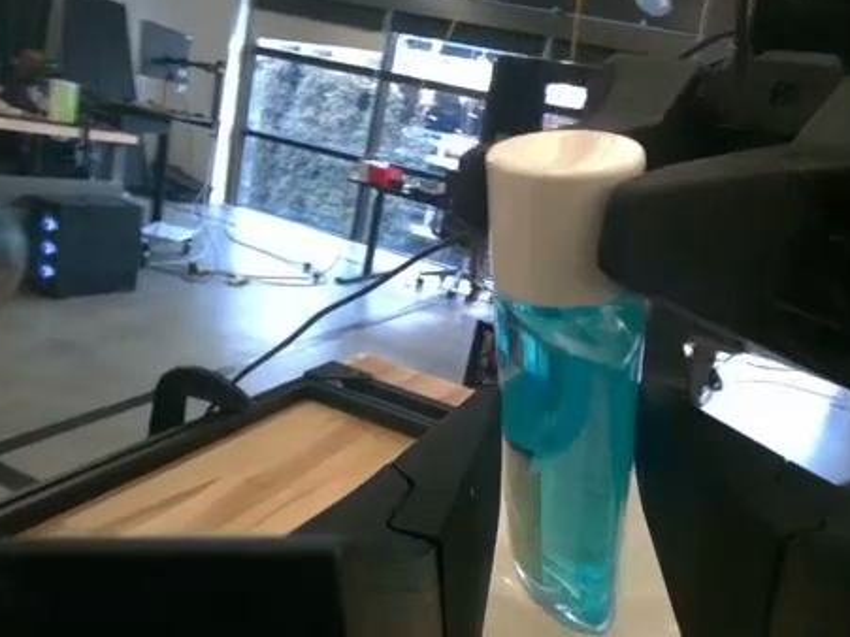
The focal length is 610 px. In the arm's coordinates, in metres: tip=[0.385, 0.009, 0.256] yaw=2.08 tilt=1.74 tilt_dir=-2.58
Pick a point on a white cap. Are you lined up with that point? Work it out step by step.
White cap: pixel (556, 168)
Where the gripper would land if it went straight down: (542, 514)
Gap right in the picture ≈ -0.015 m, ignoring height (the point only appears right of the landing spot because of the viewpoint)
Gap up in the picture ≈ -0.019 m, ignoring height (the point only appears above the landing spot because of the viewpoint)
Picture right, in the arm's axes = (cos(yaw), sin(yaw)) = (cos(2.08), sin(2.08)) = (-0.487, 0.873)
Picture up, in the arm's axes = (-sin(yaw), cos(yaw)) = (-0.873, -0.487)
Move = gap right × picture right + gap up × picture up = -0.015 × (-0.487, 0.873) + (-0.019) × (-0.873, -0.487) = (0.024, -0.004) m
Goal = tip + move = (0.385, 0.009) + (0.024, -0.004) = (0.409, 0.005) m
Length of the move = √(0.024² + (-0.004)²) = 0.024 m
Lined up (within 0.02 m)? 0.024 ≥ 0.02, so no
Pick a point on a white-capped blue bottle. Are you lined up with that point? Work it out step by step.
White-capped blue bottle: pixel (570, 317)
Where the gripper would land if it went straight down: (542, 514)
Gap right in the picture ≈ -0.007 m, ignoring height (the point only appears right of the landing spot because of the viewpoint)
Gap up in the picture ≈ -0.015 m, ignoring height (the point only appears above the landing spot because of the viewpoint)
Picture right, in the arm's axes = (cos(yaw), sin(yaw)) = (cos(2.08), sin(2.08)) = (-0.487, 0.873)
Picture up, in the arm's axes = (-sin(yaw), cos(yaw)) = (-0.873, -0.487)
Move = gap right × picture right + gap up × picture up = -0.007 × (-0.487, 0.873) + (-0.015) × (-0.873, -0.487) = (0.017, 0.001) m
Goal = tip + move = (0.385, 0.009) + (0.017, 0.001) = (0.402, 0.010) m
Length of the move = √(0.017² + 0.001²) = 0.017 m
Lined up (within 0.02 m)? 0.017 < 0.02, so yes
